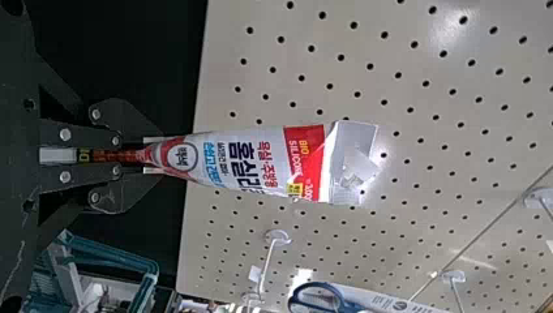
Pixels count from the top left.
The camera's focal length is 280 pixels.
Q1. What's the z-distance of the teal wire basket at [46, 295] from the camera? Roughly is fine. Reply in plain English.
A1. Maybe 40 centimeters.

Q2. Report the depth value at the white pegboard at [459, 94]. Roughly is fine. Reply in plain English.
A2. Looks like 27 centimeters.

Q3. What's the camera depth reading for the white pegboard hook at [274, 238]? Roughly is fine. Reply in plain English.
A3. Maybe 40 centimeters.

